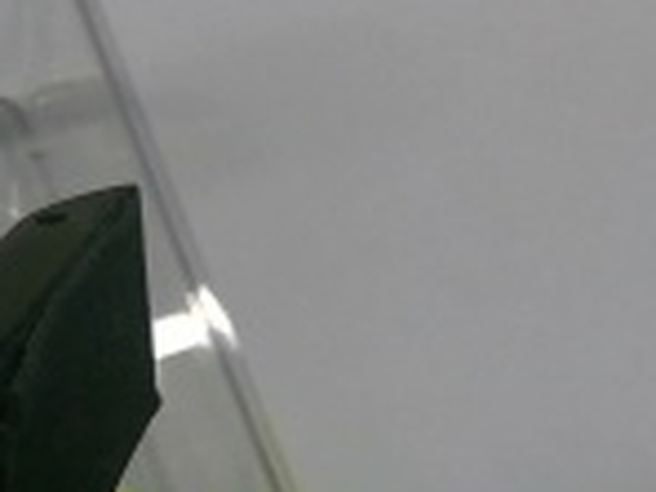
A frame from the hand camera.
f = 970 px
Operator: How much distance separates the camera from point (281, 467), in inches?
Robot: I'd say 8.4 inches.
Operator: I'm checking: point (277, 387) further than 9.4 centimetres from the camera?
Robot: yep
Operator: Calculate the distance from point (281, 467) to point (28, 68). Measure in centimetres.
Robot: They're about 11.1 centimetres apart.
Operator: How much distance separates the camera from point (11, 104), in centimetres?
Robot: Approximately 22.8 centimetres.
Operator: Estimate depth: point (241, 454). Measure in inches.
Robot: Roughly 8.4 inches from the viewpoint.
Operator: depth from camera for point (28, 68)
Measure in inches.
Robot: I'd say 9.2 inches.
